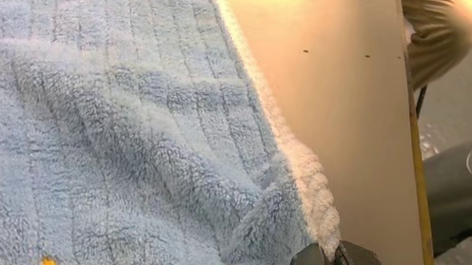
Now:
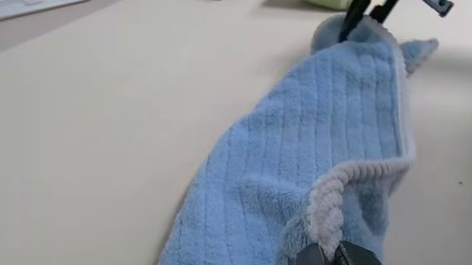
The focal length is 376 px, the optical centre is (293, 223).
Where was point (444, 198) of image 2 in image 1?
[281, 69]
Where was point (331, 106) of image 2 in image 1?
out of view
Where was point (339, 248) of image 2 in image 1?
on the gripper
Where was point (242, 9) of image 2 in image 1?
out of view
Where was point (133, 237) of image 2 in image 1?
out of view
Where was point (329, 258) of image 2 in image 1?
on the gripper
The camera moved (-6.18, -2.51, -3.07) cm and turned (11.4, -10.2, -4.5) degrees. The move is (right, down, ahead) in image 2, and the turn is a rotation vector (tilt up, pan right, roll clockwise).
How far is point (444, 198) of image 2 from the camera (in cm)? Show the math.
Same point in image 1: (281, 69)
Lens distortion: small
Corrected for the turn = (281, 69) rotated by (-11.4, 10.2, 4.5) degrees = (356, 152)
Shift in x = 356 - 444 = -88 px
Pixels from centre = 356 - 293 = 63 px
Depth = (focal length · move right - pixels from centre · move ahead) / shift = (376 · (-6.18) - 63 · (-3.07)) / (-88) = (-2323.68 - (-193.41)) / (-88) = -2130.27 / (-88) = 24.2 cm
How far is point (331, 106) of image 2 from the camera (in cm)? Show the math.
Same point in image 1: out of view, so can't triangulate
Depth by eye ≈ 26.4 cm
